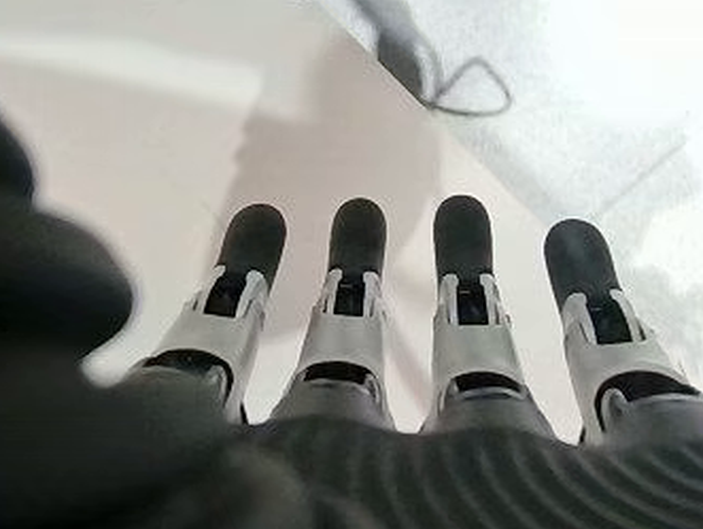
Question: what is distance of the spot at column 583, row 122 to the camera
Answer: about 54.0 cm

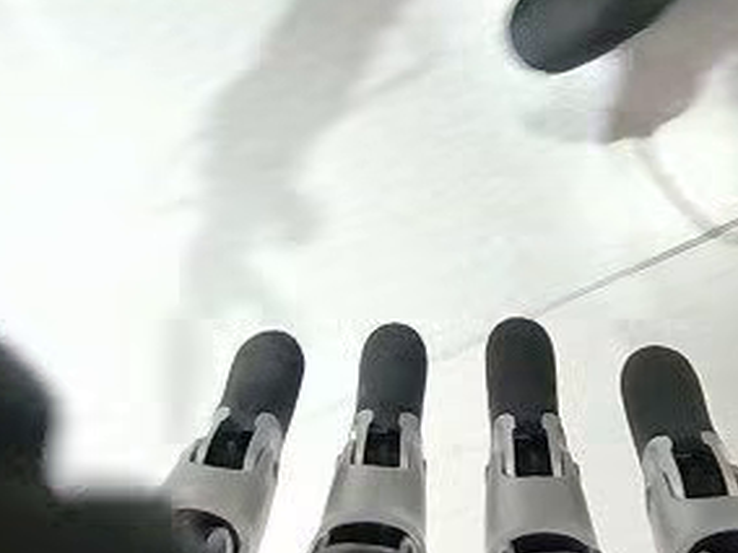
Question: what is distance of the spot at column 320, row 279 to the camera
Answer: about 64.6 cm

